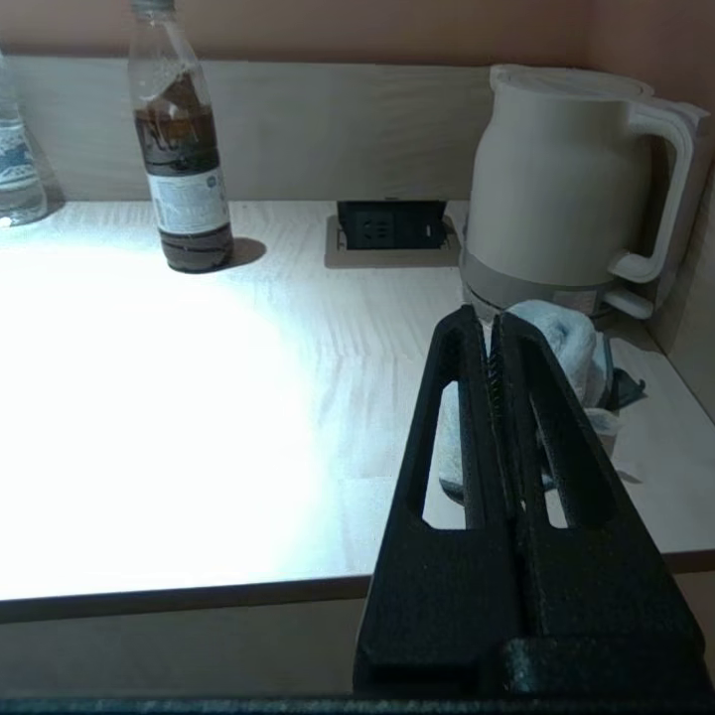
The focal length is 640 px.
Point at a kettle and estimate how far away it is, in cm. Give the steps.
Location: (564, 210)
Endpoints: (473, 183), (693, 215)
Span in the image = √((693 − 473)² + (215 − 183)²) = 222 px
Actual span ≈ 16.9 cm
Depth = focal length × actual span ÷ span in the image = 640 × 16.9 ÷ 222 = 48.7 cm
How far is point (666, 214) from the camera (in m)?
0.44
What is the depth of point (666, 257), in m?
0.45
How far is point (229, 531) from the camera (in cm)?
34.7
